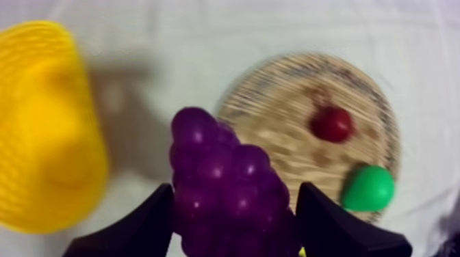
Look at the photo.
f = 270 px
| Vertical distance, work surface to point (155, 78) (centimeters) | 0.0 |
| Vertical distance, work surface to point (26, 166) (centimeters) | 1.9 |
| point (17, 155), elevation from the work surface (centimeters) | 2.8 |
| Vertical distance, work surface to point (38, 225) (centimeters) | 10.7 |
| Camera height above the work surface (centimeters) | 35.7 |
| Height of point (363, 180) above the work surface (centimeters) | 4.1 |
